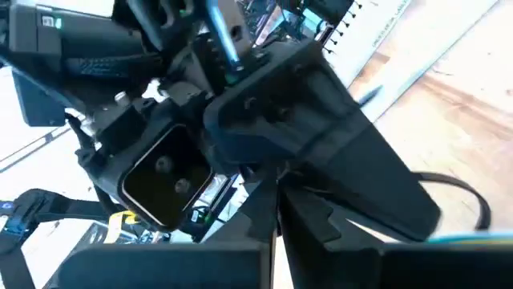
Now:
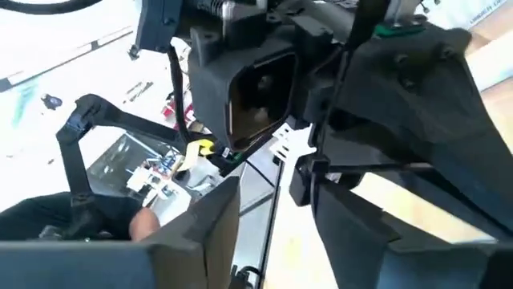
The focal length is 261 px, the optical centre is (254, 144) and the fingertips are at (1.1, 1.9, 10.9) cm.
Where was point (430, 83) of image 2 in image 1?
[302, 100]
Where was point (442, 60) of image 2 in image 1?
[301, 76]
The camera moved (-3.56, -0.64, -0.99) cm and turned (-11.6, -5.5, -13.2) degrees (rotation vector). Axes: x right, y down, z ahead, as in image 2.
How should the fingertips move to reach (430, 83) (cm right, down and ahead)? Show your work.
Match in image 1: (302, 100)
Lens distortion: small
With the camera's turn undone = (302, 100) rotated by (11.6, 5.5, 13.2) degrees = (348, 58)
Shift in x = 348 − 430 = -82 px
Pixels from centre = 348 − 254 = 94 px
Depth = (focal length × move right − pixels from centre × move ahead) ÷ shift = (261 × (-3.56) − 94 × (-0.99)) ÷ (-82) = (-929.16 − (-93.06)) ÷ (-82) = -836.1 ÷ (-82) = 10.2 cm
Right of the camera = (x − centre x) × depth ÷ focal length = (430 − 254) × 10.2 ÷ 261 = 6.9 cm
Down from the camera = (y − centre y) × depth ÷ focal length = (83 − 144) × 10.2 ÷ 261 = -2.4 cm
Offset = (right, down, depth) − fingertips = (6.9, -2.4, 10.2) − (1.1, 1.9, 10.9) = (5.8, -4.3, -0.7) cm
If I closed now, would that point be between the fingertips? no
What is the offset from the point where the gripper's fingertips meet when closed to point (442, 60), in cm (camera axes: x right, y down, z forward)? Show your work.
Match in image 1: (301, 76)
Lens distortion: small
With the camera's turn undone = (301, 76) rotated by (11.6, 5.5, 13.2) degrees = (354, 31)
Shift in x = 354 − 442 = -88 px
Pixels from centre = 354 − 254 = 100 px
Depth = (focal length × move right − pixels from centre × move ahead) ÷ shift = (261 × (-3.56) − 100 × (-0.99)) ÷ (-88) = (-929.16 − (-99)) ÷ (-88) = -830.16 ÷ (-88) = 9.4 cm
Right of the camera = (x − centre x) × depth ÷ focal length = (442 − 254) × 9.4 ÷ 261 = 6.8 cm
Down from the camera = (y − centre y) × depth ÷ focal length = (60 − 144) × 9.4 ÷ 261 = -3.0 cm
Offset = (right, down, depth) − fingertips = (6.8, -3.0, 9.4) − (1.1, 1.9, 10.9) = (5.7, -4.9, -1.5) cm
If I closed now, would that point be between the fingertips? no
